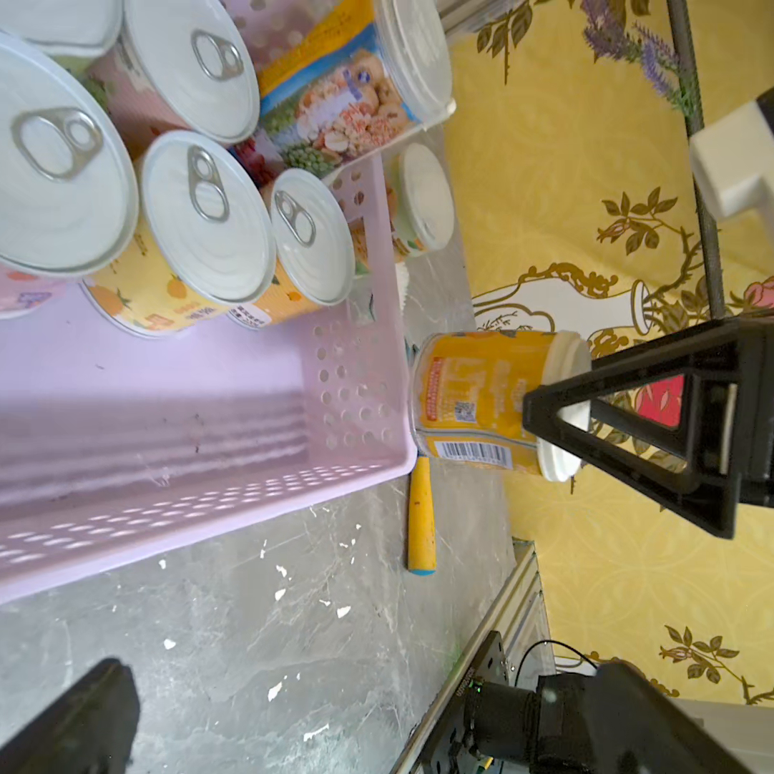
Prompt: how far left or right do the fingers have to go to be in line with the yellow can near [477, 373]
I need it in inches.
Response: Right by 2.2 in.

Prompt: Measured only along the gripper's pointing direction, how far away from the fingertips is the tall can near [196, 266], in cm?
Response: 15.4 cm.

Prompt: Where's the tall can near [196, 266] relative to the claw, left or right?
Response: Left.

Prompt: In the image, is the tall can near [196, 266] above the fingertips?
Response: Yes.

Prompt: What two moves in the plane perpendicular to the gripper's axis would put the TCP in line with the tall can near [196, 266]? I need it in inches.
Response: Left by 2.7 in, up by 1.9 in.

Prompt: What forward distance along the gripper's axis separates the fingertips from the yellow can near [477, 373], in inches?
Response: 5.6 in.

